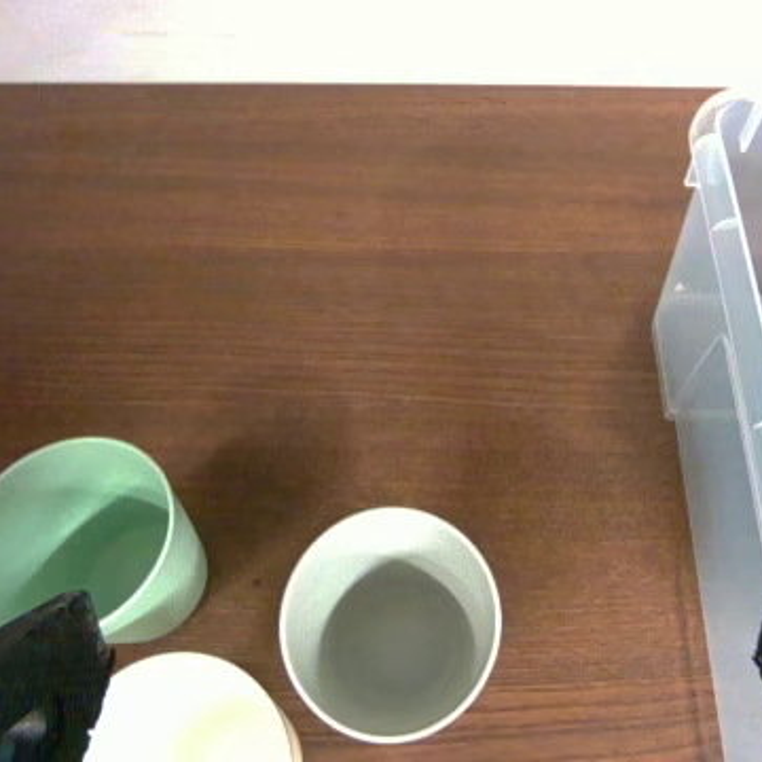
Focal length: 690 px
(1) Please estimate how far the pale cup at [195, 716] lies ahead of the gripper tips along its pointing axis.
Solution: around 4.8 inches
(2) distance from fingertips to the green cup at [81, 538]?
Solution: around 10.8 inches
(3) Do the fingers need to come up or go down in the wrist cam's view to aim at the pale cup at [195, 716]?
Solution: down
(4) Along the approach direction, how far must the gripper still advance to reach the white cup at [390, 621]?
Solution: around 6.4 inches
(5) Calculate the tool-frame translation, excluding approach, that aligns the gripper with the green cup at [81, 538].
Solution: left 6.4 inches; down 5.1 inches
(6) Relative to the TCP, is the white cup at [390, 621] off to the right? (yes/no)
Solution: no
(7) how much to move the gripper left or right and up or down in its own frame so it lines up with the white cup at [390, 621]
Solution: left 0.8 inches; down 6.5 inches
